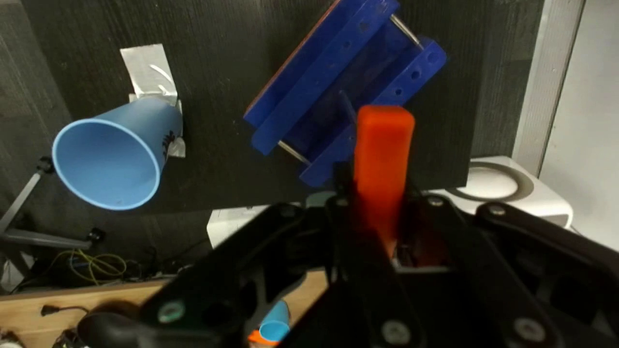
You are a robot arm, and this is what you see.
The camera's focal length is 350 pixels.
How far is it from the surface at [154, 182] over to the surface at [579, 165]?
133.0cm

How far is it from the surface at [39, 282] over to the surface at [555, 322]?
221.5cm

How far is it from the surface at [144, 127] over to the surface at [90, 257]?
166.3cm

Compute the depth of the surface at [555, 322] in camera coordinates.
7.9cm

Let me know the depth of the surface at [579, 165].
117.1cm

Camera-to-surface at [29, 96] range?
123.8cm

